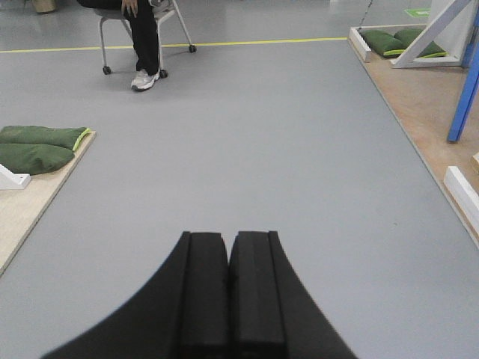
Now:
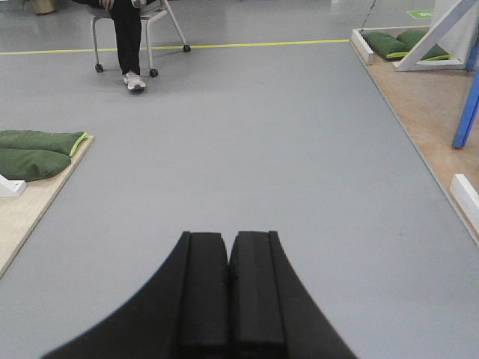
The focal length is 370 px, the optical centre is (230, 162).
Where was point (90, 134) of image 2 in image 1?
[93, 129]
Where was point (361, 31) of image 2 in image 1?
[359, 29]
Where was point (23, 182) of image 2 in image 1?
[28, 175]
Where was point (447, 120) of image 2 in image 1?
[442, 115]
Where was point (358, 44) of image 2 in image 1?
[356, 42]
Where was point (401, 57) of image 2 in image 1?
[398, 55]
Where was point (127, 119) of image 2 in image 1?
[129, 115]
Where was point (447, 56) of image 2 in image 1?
[444, 53]
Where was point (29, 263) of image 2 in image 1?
[35, 252]
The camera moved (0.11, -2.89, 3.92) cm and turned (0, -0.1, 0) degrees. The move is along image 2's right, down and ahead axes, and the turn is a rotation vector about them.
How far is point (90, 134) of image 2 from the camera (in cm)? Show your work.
Same point in image 1: (93, 129)
Lens distortion: small
Without the rotation = (93, 129) rotated by (0, 0.1, 0) degrees = (94, 129)
Disparity in y = 129 - 134 = -5 px, too small to triangulate
Depth ≈ 199.6 cm
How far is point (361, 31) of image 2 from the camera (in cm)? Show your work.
Same point in image 1: (359, 29)
Lens distortion: small
Without the rotation = (359, 29) rotated by (0, 0.1, 0) degrees = (360, 29)
Disparity in y = 29 - 31 = -2 px, too small to triangulate
Depth ≈ 285.8 cm
